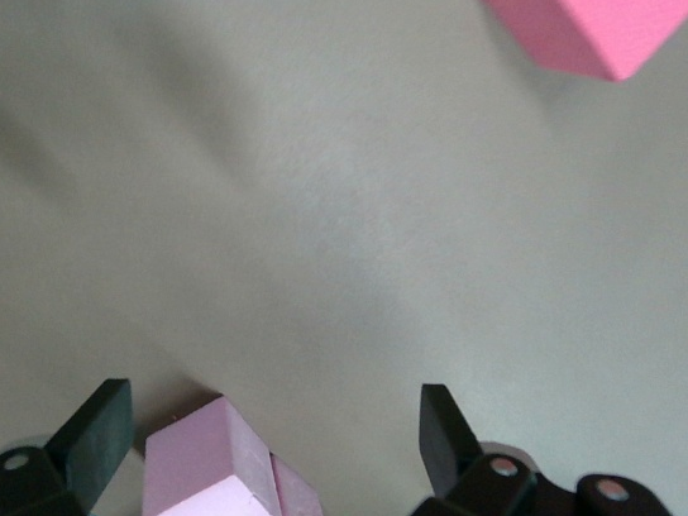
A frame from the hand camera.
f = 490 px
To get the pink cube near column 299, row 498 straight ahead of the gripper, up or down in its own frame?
In gripper coordinates, the vertical direction toward the pink cube near column 299, row 498 is down.
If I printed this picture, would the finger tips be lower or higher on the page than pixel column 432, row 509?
In the picture, the finger tips appear higher than pixel column 432, row 509.
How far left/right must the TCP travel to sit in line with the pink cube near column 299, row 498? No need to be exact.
The left-right offset of the pink cube near column 299, row 498 with respect to the end effector is 4 mm right.
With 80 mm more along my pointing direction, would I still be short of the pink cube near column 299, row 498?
Yes
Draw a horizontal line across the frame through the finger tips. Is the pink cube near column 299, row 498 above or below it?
In the frame, the pink cube near column 299, row 498 is below the finger tips.
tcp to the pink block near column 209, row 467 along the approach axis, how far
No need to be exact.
The forward distance from the fingertips along the tool axis to the pink block near column 209, row 467 is 97 mm.
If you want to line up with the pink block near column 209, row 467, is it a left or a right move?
With the gripper as reference, the pink block near column 209, row 467 sits to the left.
